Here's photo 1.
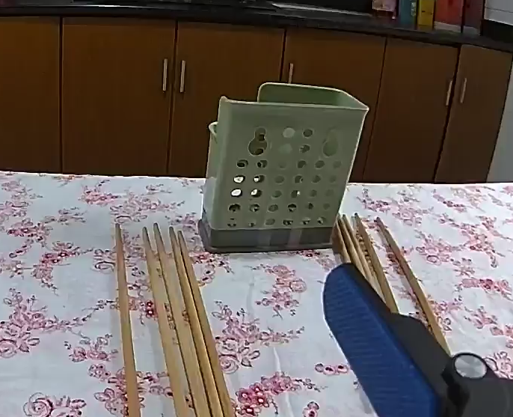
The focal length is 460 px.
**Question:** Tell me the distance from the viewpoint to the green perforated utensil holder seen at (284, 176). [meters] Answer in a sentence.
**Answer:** The camera is separated from the green perforated utensil holder seen at (284, 176) by 0.408 metres.

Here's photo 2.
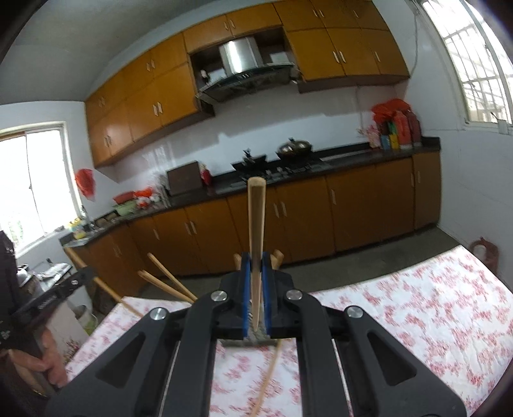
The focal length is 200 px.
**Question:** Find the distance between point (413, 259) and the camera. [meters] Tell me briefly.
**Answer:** The camera is separated from point (413, 259) by 1.147 metres.

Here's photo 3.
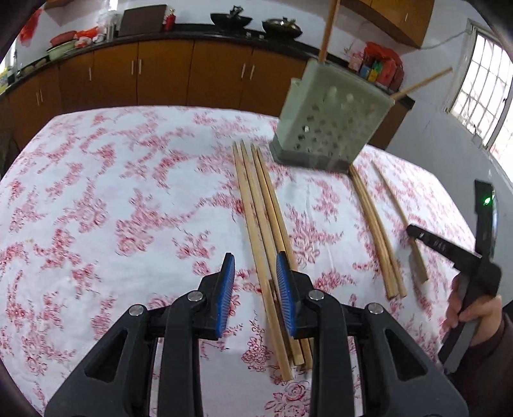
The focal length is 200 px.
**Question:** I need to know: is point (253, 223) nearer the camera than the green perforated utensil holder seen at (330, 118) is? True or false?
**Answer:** True.

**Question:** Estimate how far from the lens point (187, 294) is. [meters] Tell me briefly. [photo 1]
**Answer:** The z-distance from the camera to point (187, 294) is 0.358 metres.

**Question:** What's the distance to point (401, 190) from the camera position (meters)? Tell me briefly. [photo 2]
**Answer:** The photo places point (401, 190) at a depth of 1.282 metres.

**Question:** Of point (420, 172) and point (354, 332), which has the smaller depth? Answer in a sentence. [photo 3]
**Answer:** Of point (420, 172) and point (354, 332), the one in front from the camera's view is point (354, 332).

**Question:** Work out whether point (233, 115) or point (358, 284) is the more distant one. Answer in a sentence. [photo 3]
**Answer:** Of point (233, 115) and point (358, 284), the one sitting further away is point (233, 115).

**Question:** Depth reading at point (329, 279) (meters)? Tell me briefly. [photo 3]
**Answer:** Point (329, 279) appears at a camera distance of 0.165 metres.

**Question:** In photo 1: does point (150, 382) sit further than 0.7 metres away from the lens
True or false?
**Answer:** False.

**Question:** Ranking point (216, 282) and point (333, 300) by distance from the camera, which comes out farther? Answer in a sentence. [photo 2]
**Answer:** Ranking point (216, 282) and point (333, 300) by depth, the farther comes out as point (216, 282).

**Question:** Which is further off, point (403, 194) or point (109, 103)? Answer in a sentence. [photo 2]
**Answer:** Between point (403, 194) and point (109, 103), the more distant from the lens is point (109, 103).

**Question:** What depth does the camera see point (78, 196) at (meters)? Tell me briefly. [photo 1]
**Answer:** Point (78, 196) has a depth from the camera of 0.463 metres.

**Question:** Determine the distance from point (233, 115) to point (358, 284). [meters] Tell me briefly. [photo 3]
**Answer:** Point (233, 115) and point (358, 284) are 0.318 metres apart.

